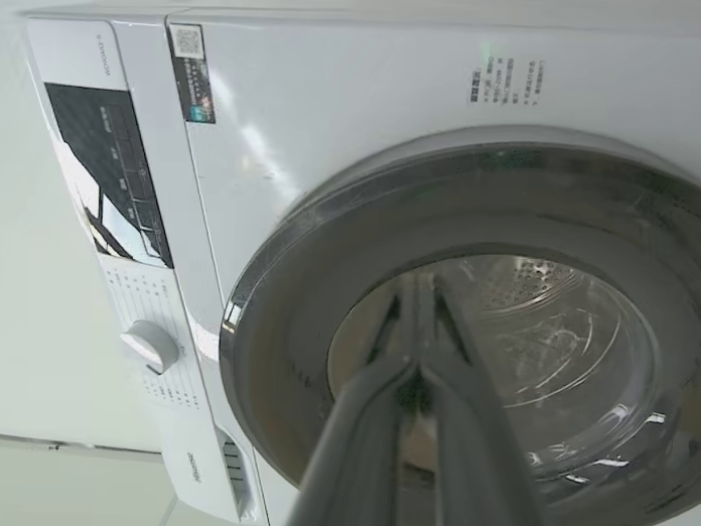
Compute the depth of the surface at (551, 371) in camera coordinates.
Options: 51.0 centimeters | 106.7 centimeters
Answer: 51.0 centimeters
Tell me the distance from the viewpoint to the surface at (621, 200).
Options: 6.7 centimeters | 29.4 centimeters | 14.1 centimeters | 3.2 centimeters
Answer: 29.4 centimeters
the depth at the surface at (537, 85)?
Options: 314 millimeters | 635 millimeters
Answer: 314 millimeters
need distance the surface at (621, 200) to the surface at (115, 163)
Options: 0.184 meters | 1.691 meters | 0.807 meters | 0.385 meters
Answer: 0.385 meters
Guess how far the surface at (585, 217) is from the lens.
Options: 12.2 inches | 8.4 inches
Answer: 12.2 inches
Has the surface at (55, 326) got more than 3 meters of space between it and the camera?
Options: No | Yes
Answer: No
